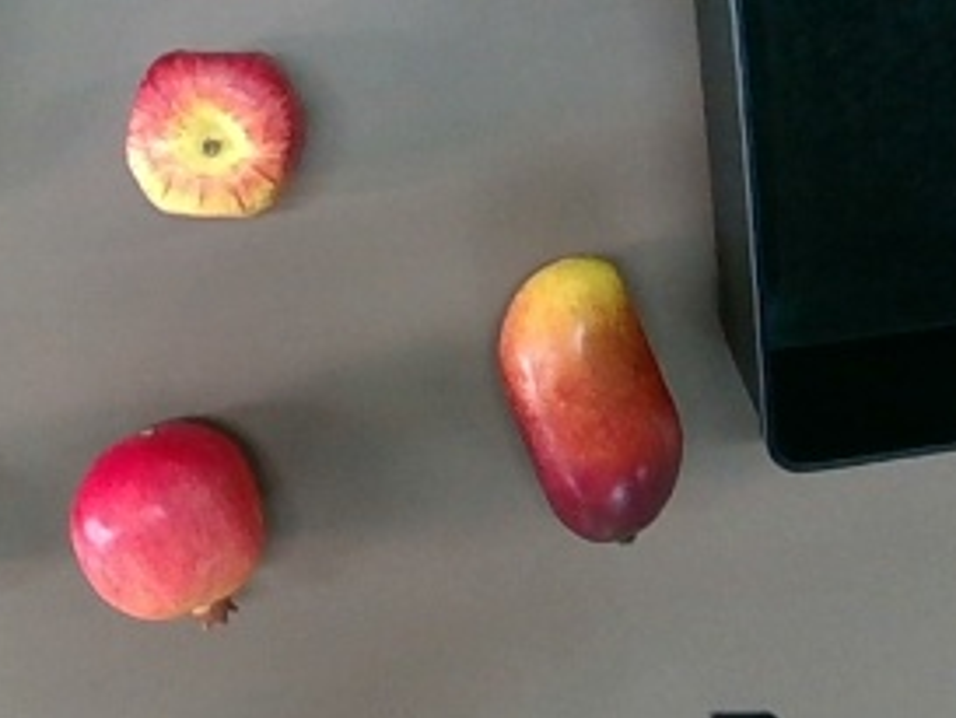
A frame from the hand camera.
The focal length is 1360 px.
Suppose the image were accidentally flipped top-to-bottom. On which side of centre would the apple then be, right or left?
[a] left
[b] right
a
To push the box seen at x=726, y=152 aside, should the gripper travel along the left or right part of the frame?
[a] right
[b] left
a
Gust hitting the apple on its centre-facing side: would it move left or right in the photo?
[a] right
[b] left
b
Would a person facing the camera need to reach to their right to get the box seen at x=726, y=152?
[a] no
[b] yes
a
